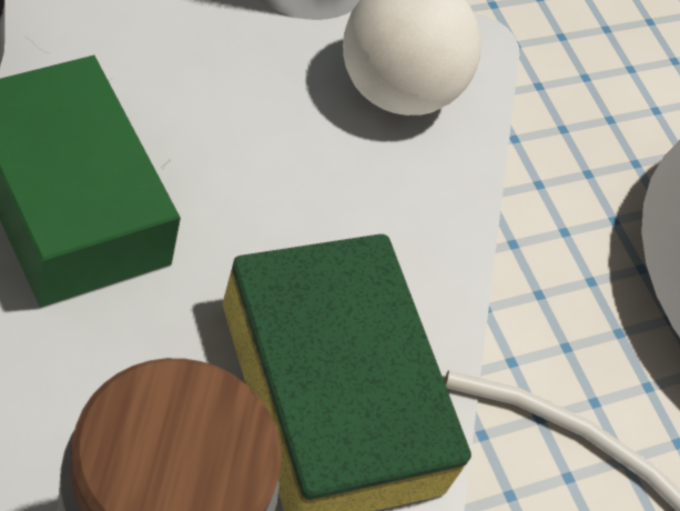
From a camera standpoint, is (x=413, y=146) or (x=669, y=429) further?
(x=413, y=146)

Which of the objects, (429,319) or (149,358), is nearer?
(149,358)

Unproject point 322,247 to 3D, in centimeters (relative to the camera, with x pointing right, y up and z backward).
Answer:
(-0.6, 0.3, -46.9)

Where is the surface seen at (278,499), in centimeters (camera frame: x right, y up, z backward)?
(-2.1, -8.4, -44.8)

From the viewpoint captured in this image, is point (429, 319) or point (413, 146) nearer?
point (429, 319)

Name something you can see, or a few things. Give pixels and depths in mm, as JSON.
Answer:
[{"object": "block", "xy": [69, 179], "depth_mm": 461}, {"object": "ball", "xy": [412, 44], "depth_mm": 509}, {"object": "sponge", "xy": [344, 378], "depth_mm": 442}]

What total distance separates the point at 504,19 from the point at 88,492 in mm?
342

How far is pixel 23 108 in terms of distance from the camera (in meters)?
0.473

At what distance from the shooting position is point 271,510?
364 millimetres

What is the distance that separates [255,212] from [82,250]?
0.085 m

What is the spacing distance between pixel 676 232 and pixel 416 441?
0.543 ft

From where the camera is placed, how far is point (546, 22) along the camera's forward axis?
60.3 centimetres

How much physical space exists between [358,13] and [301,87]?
4.5 cm

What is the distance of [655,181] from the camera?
0.535 meters

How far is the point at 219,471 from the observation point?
34.7 centimetres

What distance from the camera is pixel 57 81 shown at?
0.483 meters

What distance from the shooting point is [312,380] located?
1.439 feet

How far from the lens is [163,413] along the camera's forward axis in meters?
0.352
